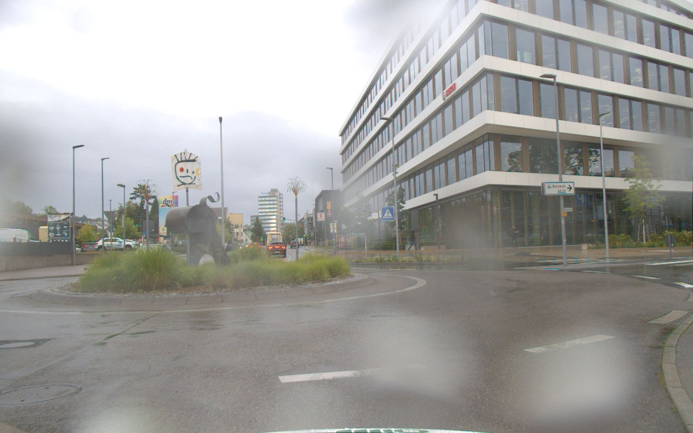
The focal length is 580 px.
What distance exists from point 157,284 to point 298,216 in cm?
466

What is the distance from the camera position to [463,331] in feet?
26.9

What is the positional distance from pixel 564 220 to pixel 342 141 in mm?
28669

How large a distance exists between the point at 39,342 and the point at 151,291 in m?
6.17

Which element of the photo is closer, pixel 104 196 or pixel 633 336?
pixel 633 336

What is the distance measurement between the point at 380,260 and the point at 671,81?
45.3 m

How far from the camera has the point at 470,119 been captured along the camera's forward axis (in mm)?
48956

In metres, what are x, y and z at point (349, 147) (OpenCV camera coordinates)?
(-0.16, -3.67, 34.11)

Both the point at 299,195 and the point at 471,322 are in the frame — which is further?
the point at 299,195

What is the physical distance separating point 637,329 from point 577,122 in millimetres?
47522

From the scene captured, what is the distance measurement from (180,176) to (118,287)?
4.69 meters

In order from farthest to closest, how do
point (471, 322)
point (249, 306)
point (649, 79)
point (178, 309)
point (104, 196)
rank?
1. point (649, 79)
2. point (104, 196)
3. point (249, 306)
4. point (178, 309)
5. point (471, 322)

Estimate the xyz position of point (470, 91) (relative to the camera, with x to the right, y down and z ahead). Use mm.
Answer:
(10234, -10038, 50325)

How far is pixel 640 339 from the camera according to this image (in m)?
7.30

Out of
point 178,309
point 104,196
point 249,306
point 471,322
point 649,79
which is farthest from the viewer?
point 649,79

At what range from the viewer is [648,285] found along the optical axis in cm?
1393

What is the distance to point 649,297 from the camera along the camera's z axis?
11437mm

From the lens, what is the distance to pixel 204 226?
18.5m

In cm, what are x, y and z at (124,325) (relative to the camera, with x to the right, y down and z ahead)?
(-566, 267, 1447)

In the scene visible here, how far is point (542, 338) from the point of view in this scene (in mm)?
7547

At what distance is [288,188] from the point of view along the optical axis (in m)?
17.7

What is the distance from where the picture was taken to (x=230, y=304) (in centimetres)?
1263

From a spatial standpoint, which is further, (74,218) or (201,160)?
(74,218)
